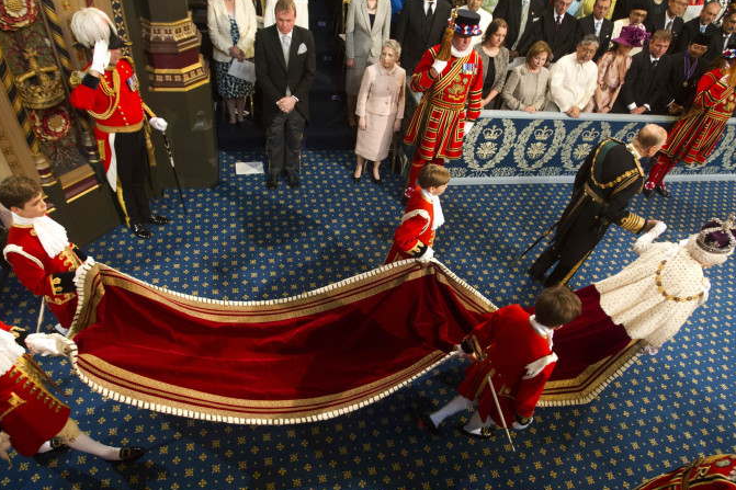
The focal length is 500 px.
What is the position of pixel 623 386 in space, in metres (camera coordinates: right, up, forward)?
(1.96, -1.08, 3.83)

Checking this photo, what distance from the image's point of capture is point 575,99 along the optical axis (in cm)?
534

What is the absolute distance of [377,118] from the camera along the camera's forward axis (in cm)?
495

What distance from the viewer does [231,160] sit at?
5480 millimetres

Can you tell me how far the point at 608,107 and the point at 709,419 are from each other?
3.51 meters

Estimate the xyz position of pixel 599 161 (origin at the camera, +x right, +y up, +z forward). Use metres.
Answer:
(1.73, 0.62, 3.74)

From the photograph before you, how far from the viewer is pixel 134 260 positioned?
4150mm

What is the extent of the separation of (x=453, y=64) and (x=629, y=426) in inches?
124

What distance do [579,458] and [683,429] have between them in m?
0.90

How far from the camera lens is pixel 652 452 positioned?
3416 mm

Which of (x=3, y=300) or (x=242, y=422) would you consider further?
(x=3, y=300)

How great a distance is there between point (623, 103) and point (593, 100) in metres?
0.42

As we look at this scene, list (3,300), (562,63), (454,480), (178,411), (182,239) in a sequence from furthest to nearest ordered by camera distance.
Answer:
(562,63) > (182,239) > (3,300) > (454,480) > (178,411)

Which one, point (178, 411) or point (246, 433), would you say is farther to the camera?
point (246, 433)

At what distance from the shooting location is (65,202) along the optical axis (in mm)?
3938

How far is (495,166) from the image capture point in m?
5.53

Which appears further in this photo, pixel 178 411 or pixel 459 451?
pixel 459 451

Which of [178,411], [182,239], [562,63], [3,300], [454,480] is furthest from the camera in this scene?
[562,63]

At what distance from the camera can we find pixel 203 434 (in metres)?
3.10

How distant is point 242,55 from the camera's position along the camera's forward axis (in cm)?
506

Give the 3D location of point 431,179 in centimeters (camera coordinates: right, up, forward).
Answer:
(40, 41, 313)

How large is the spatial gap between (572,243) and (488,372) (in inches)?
69.0

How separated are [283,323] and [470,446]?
58.5 inches
